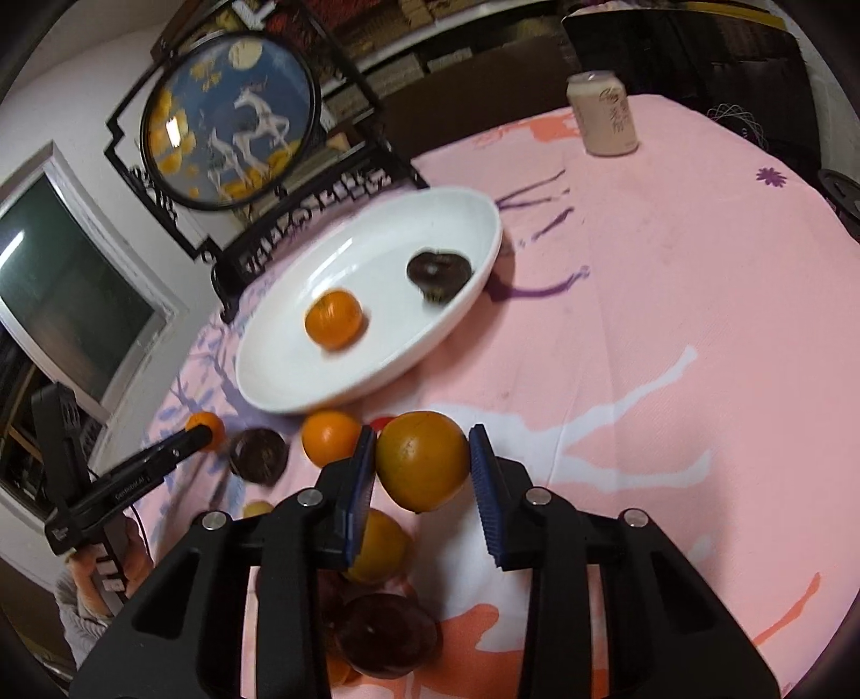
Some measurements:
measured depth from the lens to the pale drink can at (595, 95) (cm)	21.7
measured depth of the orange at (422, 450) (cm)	10.8
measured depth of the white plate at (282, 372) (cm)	26.7
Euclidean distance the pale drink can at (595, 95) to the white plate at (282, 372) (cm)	39.5
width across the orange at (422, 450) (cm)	3.4
